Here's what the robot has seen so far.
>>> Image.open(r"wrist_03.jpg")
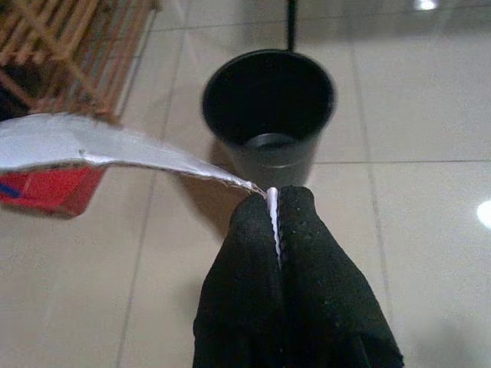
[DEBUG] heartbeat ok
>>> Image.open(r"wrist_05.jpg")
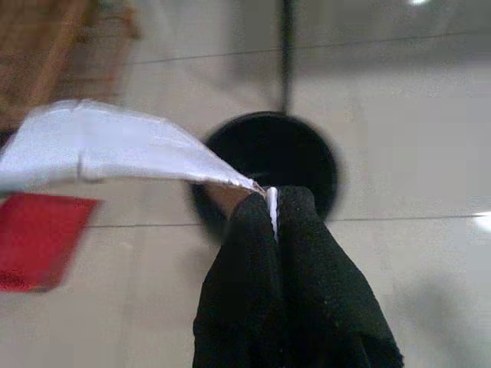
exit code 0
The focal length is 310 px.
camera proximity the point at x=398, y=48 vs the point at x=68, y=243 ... The point at x=68, y=243.
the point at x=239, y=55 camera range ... 37 in.
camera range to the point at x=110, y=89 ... 36 in.
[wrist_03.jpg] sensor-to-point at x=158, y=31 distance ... 43 in.
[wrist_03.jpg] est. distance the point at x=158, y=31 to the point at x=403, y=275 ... 42 in.
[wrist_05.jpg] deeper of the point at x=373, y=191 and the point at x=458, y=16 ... The point at x=458, y=16.
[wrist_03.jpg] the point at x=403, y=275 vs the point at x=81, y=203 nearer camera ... The point at x=403, y=275.
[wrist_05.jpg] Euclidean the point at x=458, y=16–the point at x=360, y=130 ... 19 in.
